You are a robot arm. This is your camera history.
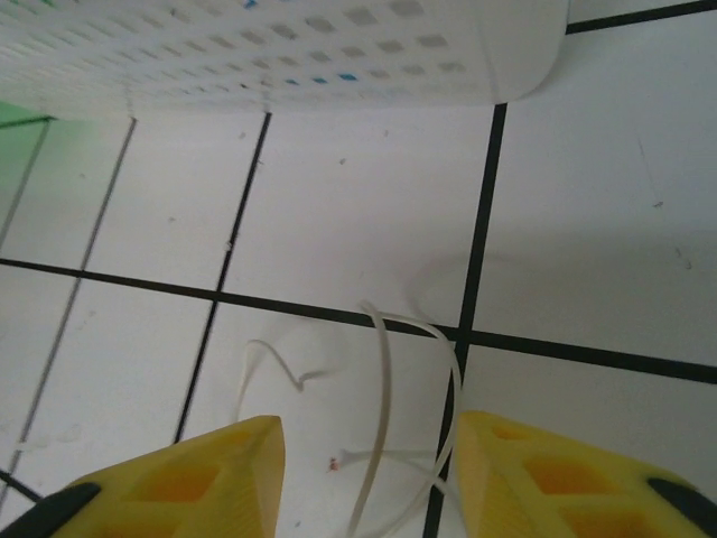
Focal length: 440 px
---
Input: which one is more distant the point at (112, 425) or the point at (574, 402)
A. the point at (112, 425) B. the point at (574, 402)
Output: A
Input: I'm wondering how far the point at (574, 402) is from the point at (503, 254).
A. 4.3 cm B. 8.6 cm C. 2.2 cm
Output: A
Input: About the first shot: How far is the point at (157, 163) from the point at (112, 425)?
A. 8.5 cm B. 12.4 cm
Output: B
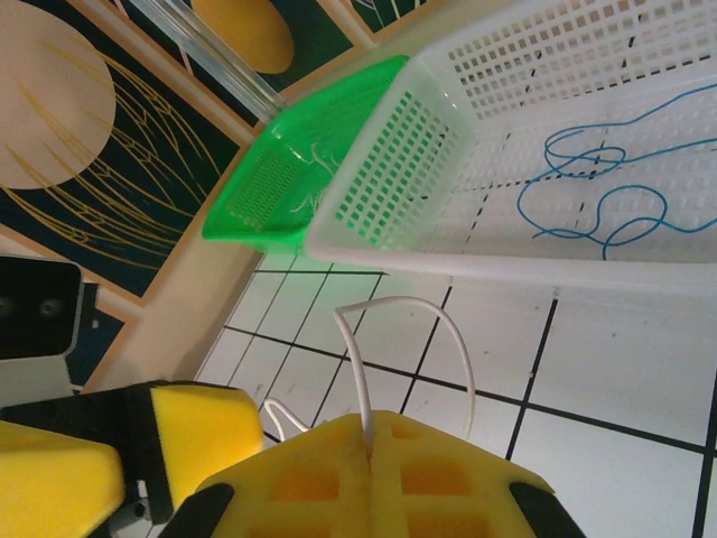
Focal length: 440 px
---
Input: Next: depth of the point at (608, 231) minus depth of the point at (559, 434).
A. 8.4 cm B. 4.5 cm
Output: B
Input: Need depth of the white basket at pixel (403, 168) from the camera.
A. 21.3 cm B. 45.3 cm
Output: B
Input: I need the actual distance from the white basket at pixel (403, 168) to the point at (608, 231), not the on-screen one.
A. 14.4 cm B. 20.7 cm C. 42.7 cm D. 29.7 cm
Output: B
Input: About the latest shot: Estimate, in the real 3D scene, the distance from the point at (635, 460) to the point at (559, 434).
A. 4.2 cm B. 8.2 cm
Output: A
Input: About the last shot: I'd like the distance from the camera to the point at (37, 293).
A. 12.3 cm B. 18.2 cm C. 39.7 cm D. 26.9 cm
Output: B
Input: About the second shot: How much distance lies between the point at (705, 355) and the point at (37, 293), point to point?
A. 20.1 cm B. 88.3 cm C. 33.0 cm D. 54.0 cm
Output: C
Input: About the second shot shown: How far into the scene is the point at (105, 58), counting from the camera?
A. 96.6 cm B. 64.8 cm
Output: B
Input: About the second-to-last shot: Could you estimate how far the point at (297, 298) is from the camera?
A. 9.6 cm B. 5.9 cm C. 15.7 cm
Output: C
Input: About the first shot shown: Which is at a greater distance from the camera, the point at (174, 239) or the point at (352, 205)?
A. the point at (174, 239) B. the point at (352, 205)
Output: A
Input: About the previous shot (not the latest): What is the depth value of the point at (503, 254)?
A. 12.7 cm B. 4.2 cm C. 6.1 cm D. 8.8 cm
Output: A
